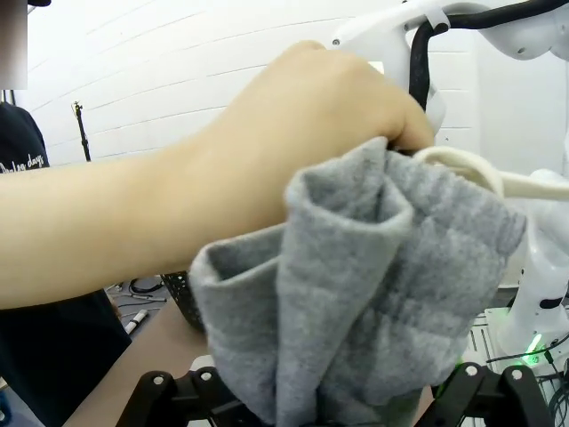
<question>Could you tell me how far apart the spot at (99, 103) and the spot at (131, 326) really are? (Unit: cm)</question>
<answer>151.3 cm</answer>
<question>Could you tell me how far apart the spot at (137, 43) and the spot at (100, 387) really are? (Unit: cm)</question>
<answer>190.0 cm</answer>
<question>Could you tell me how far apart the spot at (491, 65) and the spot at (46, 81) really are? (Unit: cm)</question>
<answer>299.6 cm</answer>
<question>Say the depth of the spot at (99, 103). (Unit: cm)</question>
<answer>187.2 cm</answer>
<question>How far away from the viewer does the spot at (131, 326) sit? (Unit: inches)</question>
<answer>70.6 in</answer>
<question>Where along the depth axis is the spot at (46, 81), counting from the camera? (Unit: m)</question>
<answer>1.889 m</answer>
